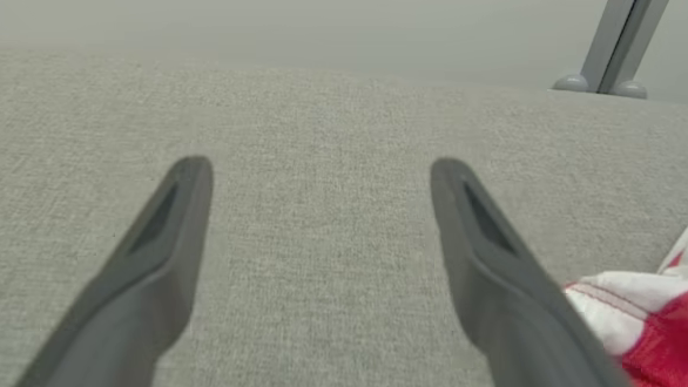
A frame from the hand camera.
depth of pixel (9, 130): 11.3 inches
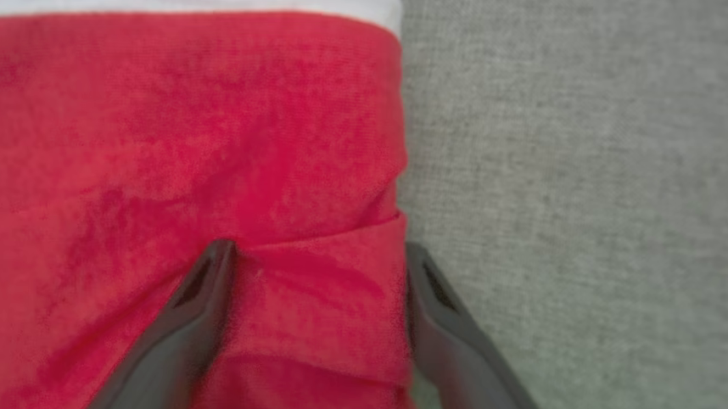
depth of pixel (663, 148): 3.9 inches
